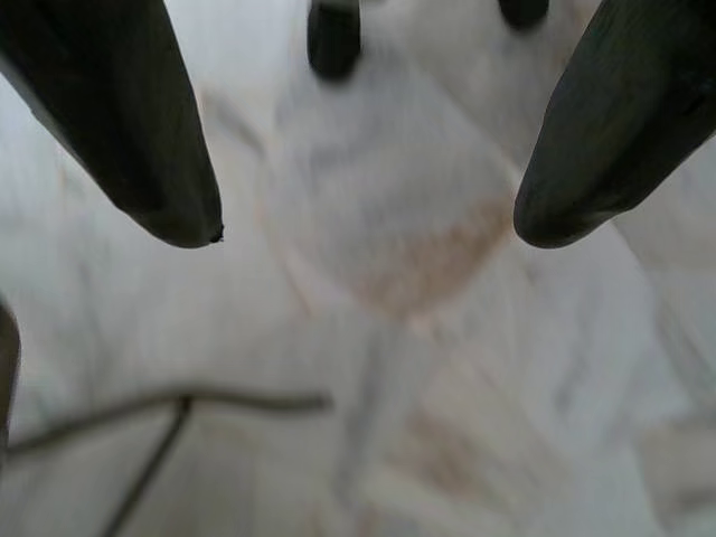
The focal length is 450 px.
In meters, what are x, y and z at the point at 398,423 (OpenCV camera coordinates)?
(0.069, 0.262, 0.793)

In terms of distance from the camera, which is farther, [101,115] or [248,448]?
[248,448]

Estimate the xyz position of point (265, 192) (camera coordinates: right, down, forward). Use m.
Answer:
(-0.138, -0.122, 0.657)

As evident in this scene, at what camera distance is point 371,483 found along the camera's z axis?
0.83 metres

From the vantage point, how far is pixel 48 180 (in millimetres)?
626

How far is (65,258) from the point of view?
2.136ft

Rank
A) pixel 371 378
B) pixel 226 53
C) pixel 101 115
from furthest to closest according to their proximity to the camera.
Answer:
pixel 371 378
pixel 226 53
pixel 101 115

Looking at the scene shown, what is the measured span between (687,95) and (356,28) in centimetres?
62.7

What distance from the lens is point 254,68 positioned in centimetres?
62.0

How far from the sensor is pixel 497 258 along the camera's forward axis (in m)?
0.72

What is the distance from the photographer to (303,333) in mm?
714

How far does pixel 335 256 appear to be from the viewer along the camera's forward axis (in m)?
0.69

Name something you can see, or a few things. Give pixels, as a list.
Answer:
- thin black table leg (163,449)

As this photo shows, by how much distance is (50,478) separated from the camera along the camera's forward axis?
781 millimetres

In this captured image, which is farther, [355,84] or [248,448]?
[248,448]

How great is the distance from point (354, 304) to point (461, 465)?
15.24 inches

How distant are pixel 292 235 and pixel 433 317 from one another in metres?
0.26

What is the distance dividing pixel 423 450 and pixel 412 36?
686 millimetres
